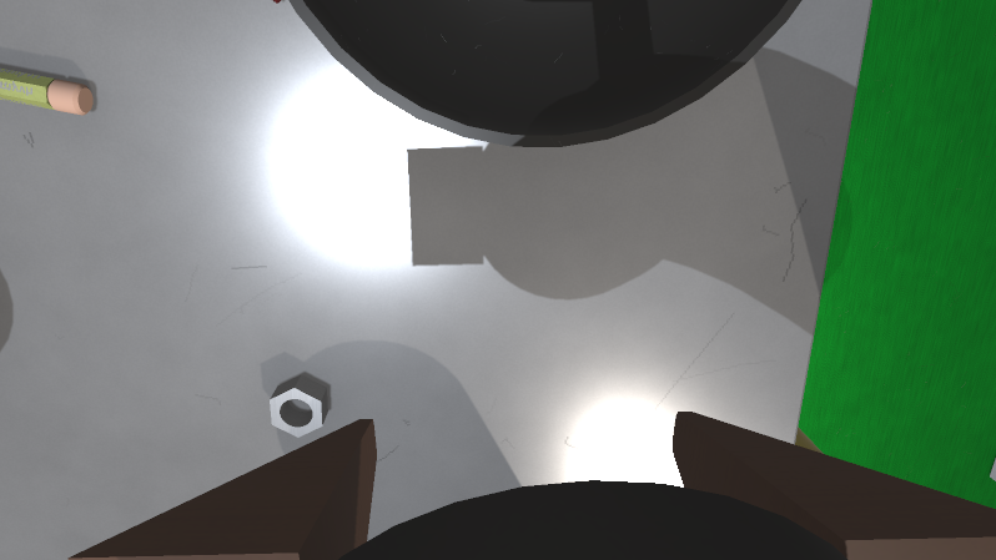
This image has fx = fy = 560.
Prompt: How far must the fingertips go to be at the nut?
[A] 96 millimeters
[B] 204 millimeters
[C] 140 millimeters
Response: [C]

Prompt: Please say distance from gripper finger tip until the spot at <459, 286>.
[A] 161 millimeters
[B] 104 millimeters
Response: [B]

Prompt: In the direction the gripper is pointing, how far off is the spot at <604, 273>?
[A] 35 millimeters
[B] 60 millimeters
[C] 103 millimeters
[D] 20 millimeters
Response: [C]

Prompt: Give the horizontal offset in the image from the fingertips to the spot at <604, 273>.
[A] right: 40 millimeters
[B] left: 40 millimeters
Response: [A]

Prompt: I need to know whether the spot at <799, 241> is less than 70 millimeters from the hand's fingertips.
[A] No
[B] Yes
Response: [A]

